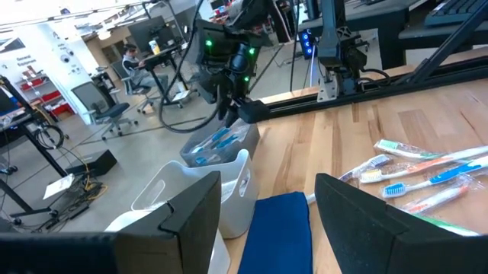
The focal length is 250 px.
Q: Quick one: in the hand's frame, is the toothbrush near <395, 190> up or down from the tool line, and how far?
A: It's 0.130 m down in the gripper's frame.
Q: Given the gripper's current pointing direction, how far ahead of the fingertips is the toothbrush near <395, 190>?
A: About 0.203 m along the axis.
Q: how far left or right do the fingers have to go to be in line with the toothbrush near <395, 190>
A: Probably 0.199 m to the right.
